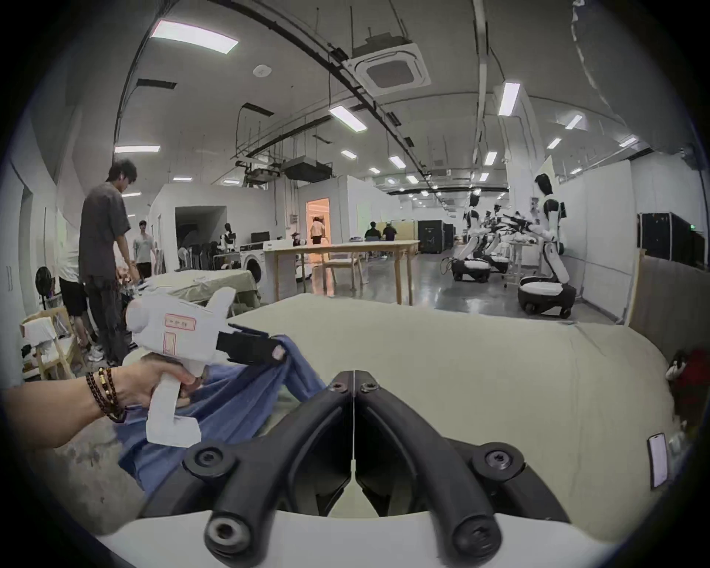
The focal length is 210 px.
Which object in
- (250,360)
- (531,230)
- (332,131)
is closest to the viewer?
(250,360)

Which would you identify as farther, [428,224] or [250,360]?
[428,224]

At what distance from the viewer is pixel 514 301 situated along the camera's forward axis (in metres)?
2.200

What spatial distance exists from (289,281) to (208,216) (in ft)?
19.139

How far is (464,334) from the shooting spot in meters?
0.695

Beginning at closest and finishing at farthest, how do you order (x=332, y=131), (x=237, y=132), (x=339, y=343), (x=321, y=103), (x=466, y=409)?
(x=466, y=409) → (x=339, y=343) → (x=321, y=103) → (x=237, y=132) → (x=332, y=131)

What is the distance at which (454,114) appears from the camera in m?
4.886

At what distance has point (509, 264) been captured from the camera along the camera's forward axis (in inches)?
147.22

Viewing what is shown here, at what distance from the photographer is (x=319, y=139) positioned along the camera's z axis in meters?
7.146

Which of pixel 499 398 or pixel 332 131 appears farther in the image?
pixel 332 131

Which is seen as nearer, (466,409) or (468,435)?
(468,435)

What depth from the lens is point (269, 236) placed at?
7416 mm

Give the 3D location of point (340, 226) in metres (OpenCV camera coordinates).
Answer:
(-0.538, -2.057, 7.268)

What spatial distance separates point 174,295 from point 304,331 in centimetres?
129.6

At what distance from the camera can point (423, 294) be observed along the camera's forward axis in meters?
2.948

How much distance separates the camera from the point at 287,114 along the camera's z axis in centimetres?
487.3

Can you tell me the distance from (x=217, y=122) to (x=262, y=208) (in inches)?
144.64

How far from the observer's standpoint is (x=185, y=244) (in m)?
5.472

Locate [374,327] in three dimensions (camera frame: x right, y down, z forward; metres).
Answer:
(0.078, 0.173, 0.820)

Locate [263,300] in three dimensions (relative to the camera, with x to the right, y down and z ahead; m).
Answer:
(-1.263, 0.226, 2.700)

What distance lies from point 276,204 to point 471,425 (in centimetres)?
871.5

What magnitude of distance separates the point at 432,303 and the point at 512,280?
209.0cm

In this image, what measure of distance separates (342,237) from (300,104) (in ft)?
15.320
